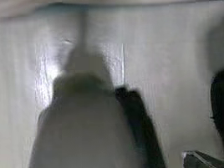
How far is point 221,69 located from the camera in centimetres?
63.8

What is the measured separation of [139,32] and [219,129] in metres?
0.217

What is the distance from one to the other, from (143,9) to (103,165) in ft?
1.623

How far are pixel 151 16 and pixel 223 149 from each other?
0.268 m

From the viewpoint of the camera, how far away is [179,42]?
63.0 cm

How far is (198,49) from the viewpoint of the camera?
0.635 metres

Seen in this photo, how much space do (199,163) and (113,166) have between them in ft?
0.176

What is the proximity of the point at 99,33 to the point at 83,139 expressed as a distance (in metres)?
0.445

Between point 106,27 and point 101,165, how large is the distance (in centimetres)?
47.4

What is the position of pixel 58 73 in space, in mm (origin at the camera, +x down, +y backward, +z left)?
(-19, -601, 96)

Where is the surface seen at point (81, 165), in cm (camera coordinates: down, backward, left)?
(3.8, -15.6, 1.4)

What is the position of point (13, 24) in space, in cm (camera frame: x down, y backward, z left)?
(-10.4, -58.9, 17.2)

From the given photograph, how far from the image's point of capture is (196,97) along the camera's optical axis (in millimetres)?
638

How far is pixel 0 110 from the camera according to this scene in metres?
0.594

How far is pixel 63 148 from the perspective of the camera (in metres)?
0.171

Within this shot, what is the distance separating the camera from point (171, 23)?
62.7 centimetres

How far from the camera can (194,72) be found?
0.636m

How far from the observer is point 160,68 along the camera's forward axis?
627mm
